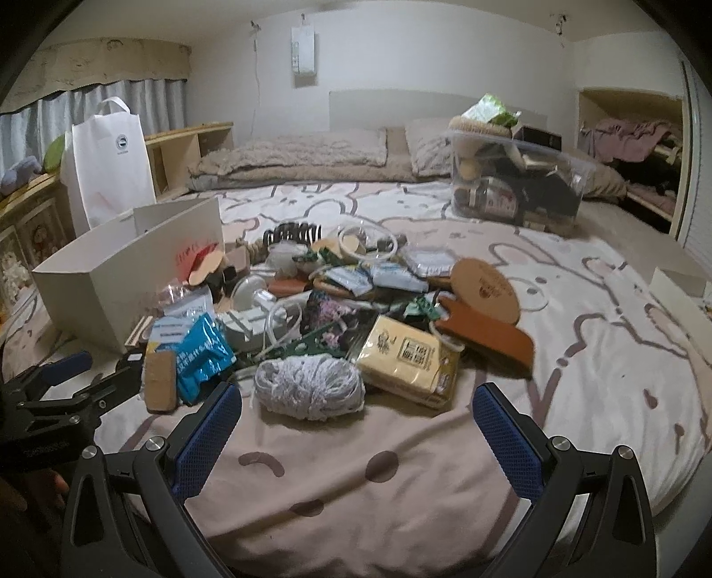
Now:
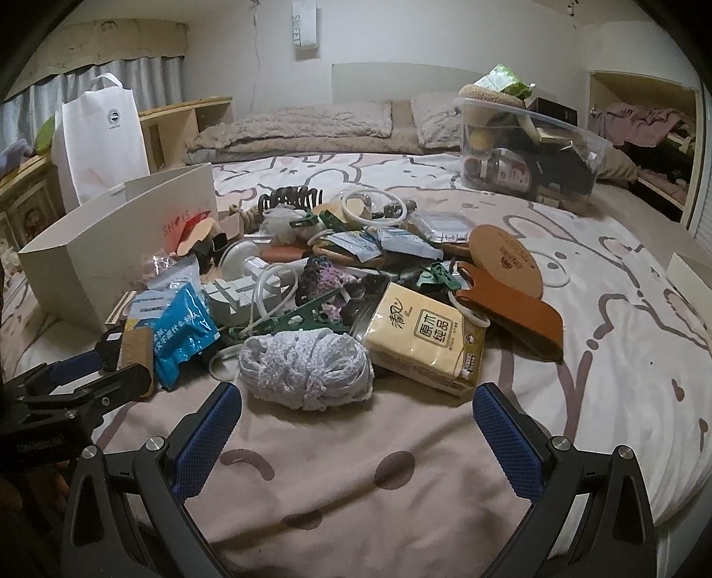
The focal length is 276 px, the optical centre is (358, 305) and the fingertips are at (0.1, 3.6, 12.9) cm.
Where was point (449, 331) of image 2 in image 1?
[427, 355]
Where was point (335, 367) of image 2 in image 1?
[334, 385]
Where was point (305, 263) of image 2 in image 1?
[308, 298]
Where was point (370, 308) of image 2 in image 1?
[362, 337]
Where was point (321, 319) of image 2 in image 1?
[322, 346]
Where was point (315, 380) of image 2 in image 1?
[318, 395]
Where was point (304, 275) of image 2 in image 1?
[306, 308]
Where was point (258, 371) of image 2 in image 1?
[271, 389]
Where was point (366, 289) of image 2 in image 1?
[359, 320]
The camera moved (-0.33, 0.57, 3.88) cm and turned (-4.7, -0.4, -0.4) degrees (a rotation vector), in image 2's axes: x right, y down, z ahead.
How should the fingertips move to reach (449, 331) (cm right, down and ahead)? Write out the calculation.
Same point in image 1: (427, 355)
Lens distortion: small
With the camera's turn undone = (427, 355) rotated by (4.7, 0.4, 0.4) degrees = (428, 332)
Parallax in x = 428 - 449 = -21 px
Pixels from centre = 428 - 358 = 70 px
Depth = (focal length × move right - pixels from centre × move ahead) / parallax = (276 × (-0.33) - 70 × 3.88) / (-21) = (-91.08 - 271.6) / (-21) = -362.68 / (-21) = 17.3 cm
Right of the camera ≈ 5.9 cm
Down from the camera ≈ 1.7 cm
From the fingertips = (right, down, depth) - fingertips = (5.9, 1.7, 17.3) - (0.1, 3.6, 12.9) = (5.8, -1.9, 4.4) cm
Would closing now pinch that exact spot? no
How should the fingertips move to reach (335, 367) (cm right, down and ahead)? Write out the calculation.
Same point in image 1: (334, 385)
Lens distortion: small
With the camera's turn undone = (334, 385) rotated by (4.7, 0.4, 0.4) degrees = (336, 361)
Parallax in y = 361 - 367 = -6 px, too small to triangulate
Depth ≈ 14.0 cm
Right of the camera = (x - centre x) × depth / focal length = (335 - 358) × 14.0 / 276 = -1.2 cm
Down from the camera = (y - centre y) × depth / focal length = (367 - 305) × 14.0 / 276 = 3.1 cm
From the fingertips = (right, down, depth) - fingertips = (-1.2, 3.1, 14.0) - (0.1, 3.6, 12.9) = (-1.3, -0.5, 1.1) cm
Would closing now pinch that exact spot? maybe
